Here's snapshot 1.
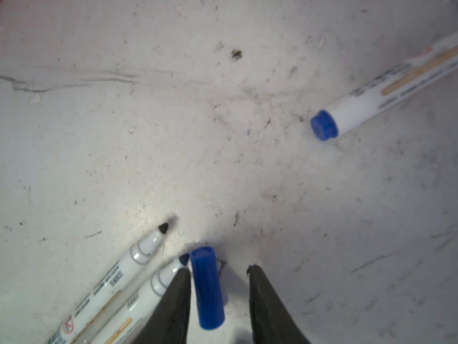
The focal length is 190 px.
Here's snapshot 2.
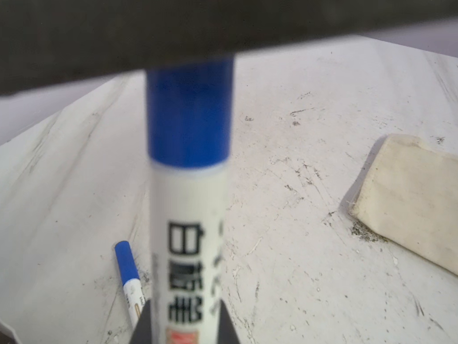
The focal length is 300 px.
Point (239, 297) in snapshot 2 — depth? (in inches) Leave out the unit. 9.3
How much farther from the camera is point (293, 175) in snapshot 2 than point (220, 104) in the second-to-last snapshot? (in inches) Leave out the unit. 8.3
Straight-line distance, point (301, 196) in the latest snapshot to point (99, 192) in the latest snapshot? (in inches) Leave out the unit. 7.9
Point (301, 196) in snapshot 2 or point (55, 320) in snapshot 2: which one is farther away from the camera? point (301, 196) in snapshot 2
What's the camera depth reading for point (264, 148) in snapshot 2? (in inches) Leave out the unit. 13.5
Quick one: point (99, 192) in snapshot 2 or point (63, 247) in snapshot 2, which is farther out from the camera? point (99, 192) in snapshot 2
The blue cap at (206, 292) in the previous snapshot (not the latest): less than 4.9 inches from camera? yes
